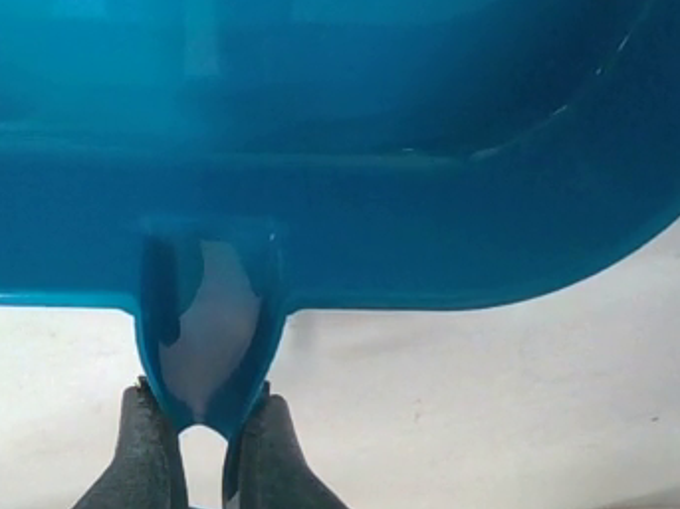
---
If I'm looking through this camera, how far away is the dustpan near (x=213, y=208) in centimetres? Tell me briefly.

Maybe 12.1 centimeters.

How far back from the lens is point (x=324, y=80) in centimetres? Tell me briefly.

Its depth is about 12.0 centimeters.

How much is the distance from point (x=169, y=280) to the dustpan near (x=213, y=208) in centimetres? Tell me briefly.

The distance is about 1.2 centimeters.

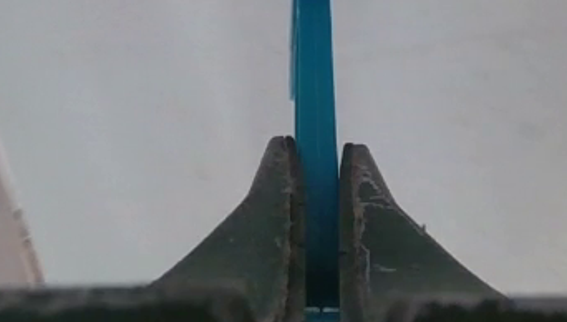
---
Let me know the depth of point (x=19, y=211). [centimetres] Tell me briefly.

I'd estimate 55.4 centimeters.

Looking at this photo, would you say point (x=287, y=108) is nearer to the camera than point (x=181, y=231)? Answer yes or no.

yes

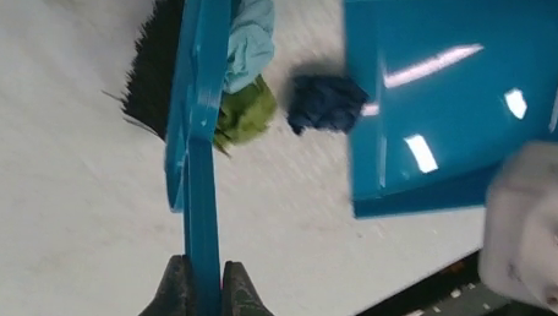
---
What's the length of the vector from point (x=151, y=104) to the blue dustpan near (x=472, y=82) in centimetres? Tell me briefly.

I'd say 15.6 centimeters.

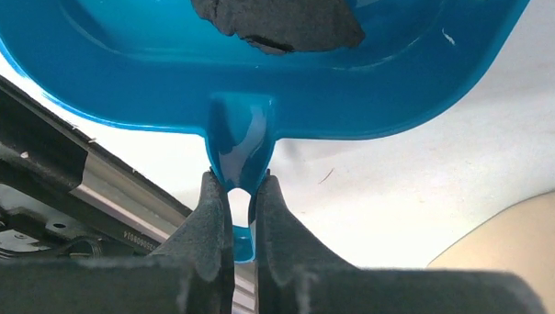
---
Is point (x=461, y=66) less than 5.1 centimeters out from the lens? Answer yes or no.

no

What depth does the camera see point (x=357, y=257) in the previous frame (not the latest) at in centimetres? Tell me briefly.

Roughly 32.7 centimeters.

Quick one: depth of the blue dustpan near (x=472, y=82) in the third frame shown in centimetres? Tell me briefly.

Around 27.1 centimeters.

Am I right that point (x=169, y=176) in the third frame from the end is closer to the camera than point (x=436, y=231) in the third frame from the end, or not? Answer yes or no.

no

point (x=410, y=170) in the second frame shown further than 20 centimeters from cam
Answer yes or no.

yes

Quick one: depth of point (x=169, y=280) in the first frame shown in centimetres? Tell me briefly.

The camera is 11.8 centimeters from point (x=169, y=280) in the first frame shown.

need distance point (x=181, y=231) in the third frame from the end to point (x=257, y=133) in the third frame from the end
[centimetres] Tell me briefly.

Around 10.1 centimeters.

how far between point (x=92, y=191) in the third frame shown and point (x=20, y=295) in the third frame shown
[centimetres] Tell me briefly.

That's roughly 8.6 centimeters.

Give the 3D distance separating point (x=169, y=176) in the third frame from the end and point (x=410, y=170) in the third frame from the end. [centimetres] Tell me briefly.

About 16.3 centimeters, straight-line.

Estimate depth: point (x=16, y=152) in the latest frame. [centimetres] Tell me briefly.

Depth: 16.0 centimeters.

